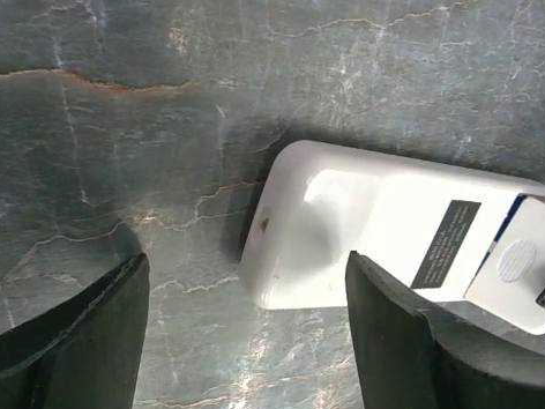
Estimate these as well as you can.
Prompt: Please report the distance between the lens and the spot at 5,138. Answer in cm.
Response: 11.6 centimetres

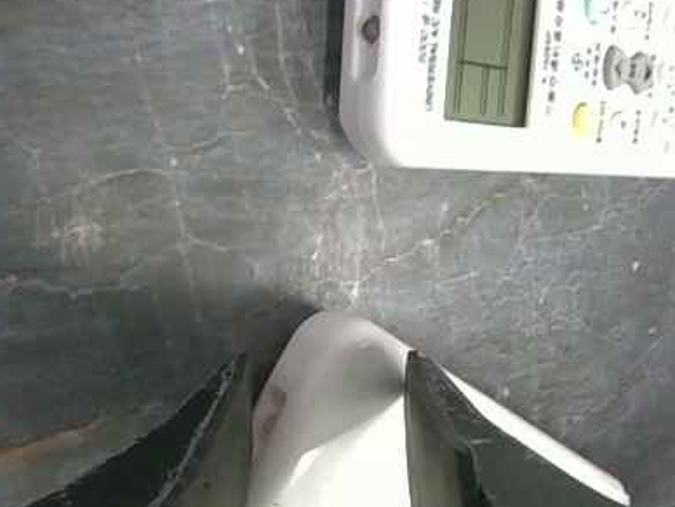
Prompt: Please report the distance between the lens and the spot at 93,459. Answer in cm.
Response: 13.6 centimetres

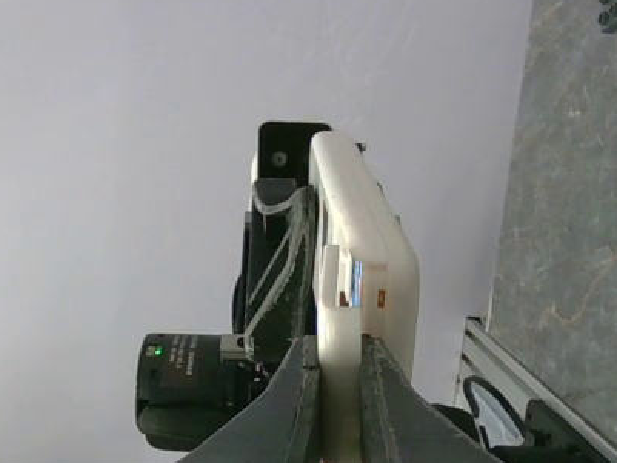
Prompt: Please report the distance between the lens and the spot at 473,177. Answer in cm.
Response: 73.4 centimetres

